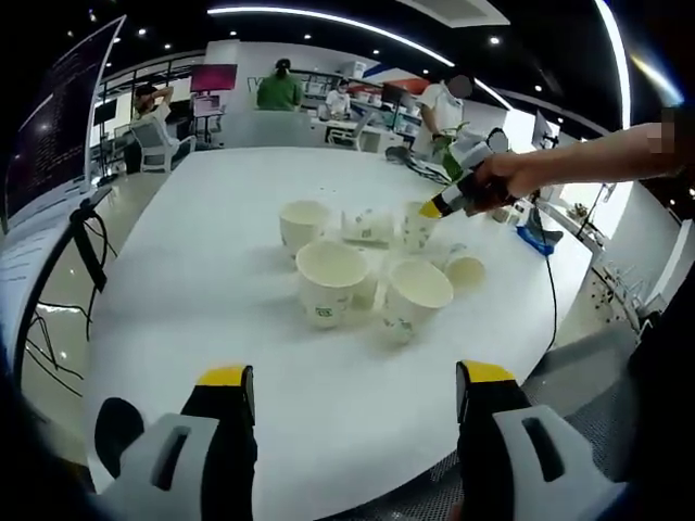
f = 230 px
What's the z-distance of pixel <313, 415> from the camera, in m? 0.18 meters
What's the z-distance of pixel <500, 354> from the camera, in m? 0.27 meters
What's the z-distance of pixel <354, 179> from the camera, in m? 0.73 meters
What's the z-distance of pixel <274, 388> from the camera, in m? 0.19 meters
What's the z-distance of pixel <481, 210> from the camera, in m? 0.36 meters
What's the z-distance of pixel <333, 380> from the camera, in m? 0.21 meters
